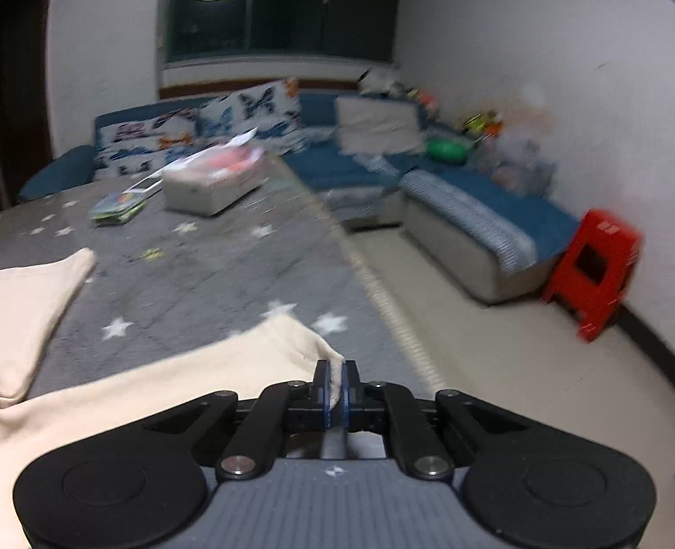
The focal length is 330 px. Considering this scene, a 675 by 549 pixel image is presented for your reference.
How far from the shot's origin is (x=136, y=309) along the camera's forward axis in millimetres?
229

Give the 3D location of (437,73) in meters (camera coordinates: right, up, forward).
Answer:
(0.819, 1.660, 2.257)

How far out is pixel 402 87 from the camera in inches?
87.11

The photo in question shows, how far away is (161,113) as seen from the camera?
1609mm

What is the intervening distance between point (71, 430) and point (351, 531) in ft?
0.582

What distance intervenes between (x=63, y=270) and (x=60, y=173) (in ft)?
4.573

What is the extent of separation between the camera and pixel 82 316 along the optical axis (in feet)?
0.702

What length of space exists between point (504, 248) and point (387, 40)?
2.614m

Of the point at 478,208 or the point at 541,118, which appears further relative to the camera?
the point at 541,118

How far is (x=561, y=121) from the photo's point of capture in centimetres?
142.2

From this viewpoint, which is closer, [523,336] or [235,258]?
[235,258]

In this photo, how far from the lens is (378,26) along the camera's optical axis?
2496mm

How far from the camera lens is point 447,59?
2104 mm

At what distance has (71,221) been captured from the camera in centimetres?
35.9

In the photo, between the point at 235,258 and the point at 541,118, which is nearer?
the point at 235,258

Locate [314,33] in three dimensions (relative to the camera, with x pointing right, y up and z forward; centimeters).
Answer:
(-19.5, 216.9, 237.1)

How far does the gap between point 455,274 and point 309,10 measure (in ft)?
8.488

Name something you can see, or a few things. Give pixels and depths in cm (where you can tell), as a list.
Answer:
- sofa (467,203): 136.9 cm
- dark window (281,22)
